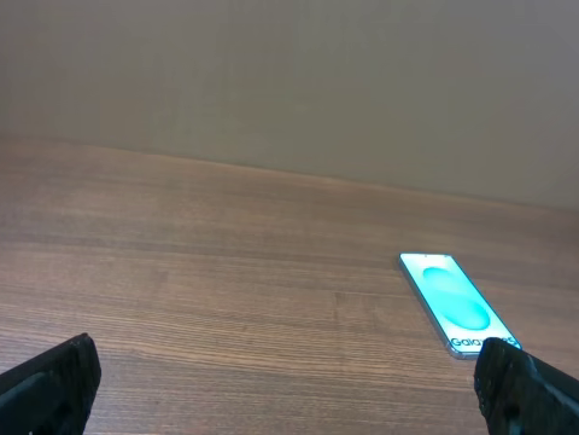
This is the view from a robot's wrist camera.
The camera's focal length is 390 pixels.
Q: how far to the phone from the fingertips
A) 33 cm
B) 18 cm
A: A
